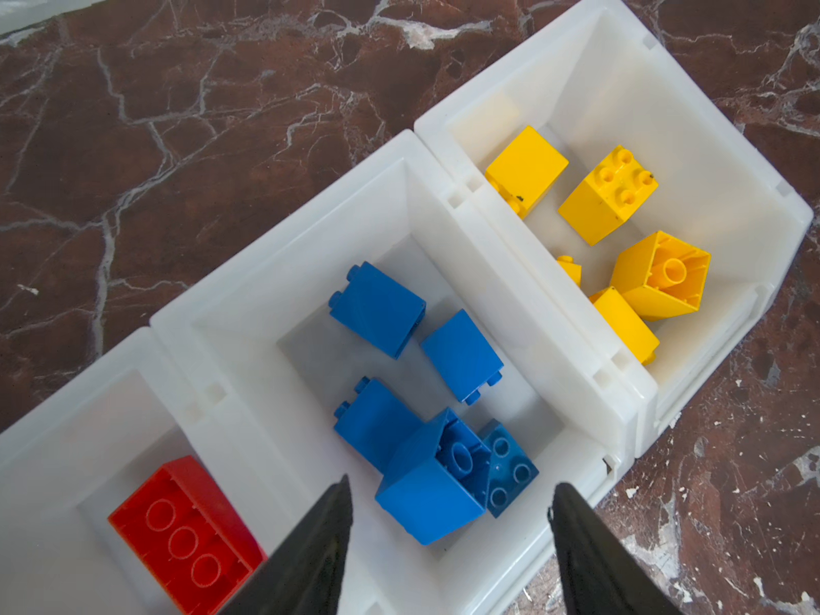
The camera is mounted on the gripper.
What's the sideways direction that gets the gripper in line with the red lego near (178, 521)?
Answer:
left
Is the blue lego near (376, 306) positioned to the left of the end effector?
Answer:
Yes.
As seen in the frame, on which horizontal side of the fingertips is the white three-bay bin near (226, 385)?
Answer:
left
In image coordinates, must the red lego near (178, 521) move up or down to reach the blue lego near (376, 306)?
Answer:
up
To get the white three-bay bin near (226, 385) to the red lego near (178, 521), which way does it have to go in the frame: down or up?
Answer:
down
